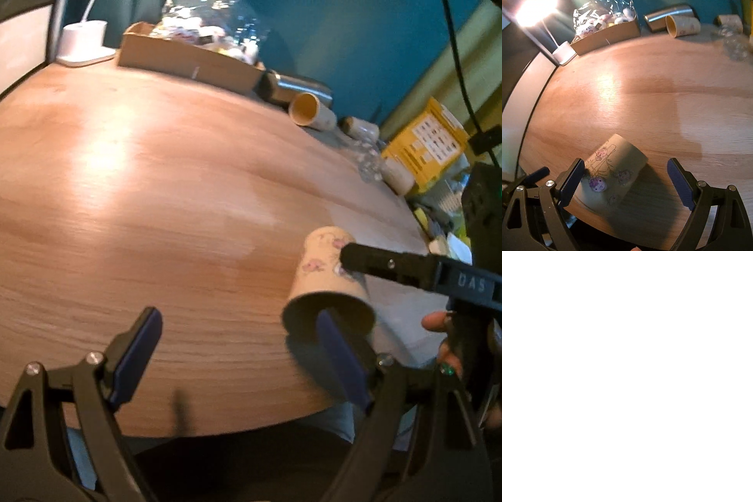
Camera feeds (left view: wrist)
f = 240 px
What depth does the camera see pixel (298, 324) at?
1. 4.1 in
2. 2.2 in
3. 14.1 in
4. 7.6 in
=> 4.
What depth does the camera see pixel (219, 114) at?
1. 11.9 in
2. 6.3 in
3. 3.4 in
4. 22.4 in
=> 1.
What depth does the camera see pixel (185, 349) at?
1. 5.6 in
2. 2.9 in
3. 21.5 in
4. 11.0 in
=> 1.
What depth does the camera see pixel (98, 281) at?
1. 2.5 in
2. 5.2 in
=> 2.
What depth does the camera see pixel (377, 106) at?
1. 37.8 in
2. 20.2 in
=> 2.
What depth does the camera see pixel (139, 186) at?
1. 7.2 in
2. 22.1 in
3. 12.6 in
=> 1.
